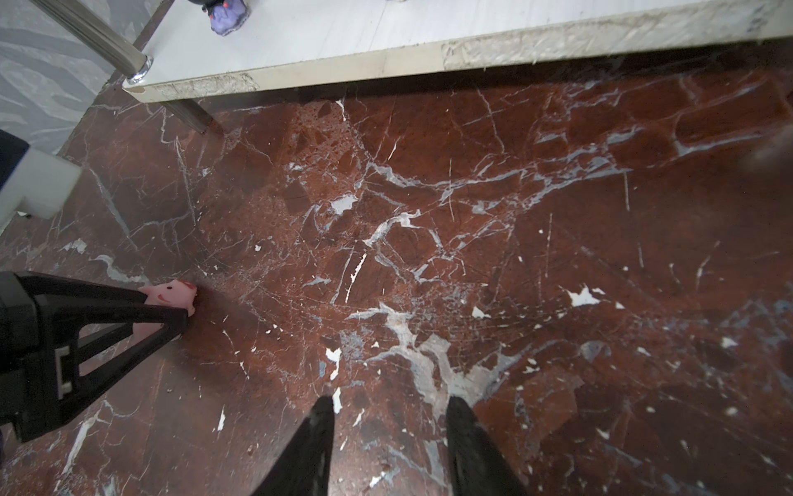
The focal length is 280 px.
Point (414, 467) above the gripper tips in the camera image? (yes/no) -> no
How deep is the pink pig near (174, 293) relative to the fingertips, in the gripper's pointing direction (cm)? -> 11.1 centimetres
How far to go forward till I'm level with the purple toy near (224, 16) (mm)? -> 200 millimetres
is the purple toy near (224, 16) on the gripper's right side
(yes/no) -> no
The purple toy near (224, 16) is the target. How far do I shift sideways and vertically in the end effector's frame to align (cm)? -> left 12.6 centimetres; up 14.2 centimetres
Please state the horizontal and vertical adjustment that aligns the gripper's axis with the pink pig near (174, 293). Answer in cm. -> left 16.2 centimetres; down 3.3 centimetres
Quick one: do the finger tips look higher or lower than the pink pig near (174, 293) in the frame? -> lower
